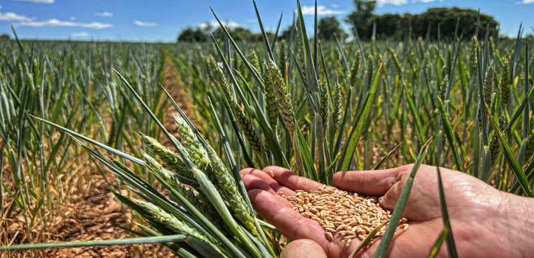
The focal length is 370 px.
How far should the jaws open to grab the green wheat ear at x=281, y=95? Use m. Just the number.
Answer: 0.015
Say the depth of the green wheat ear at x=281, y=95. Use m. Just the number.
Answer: 0.395
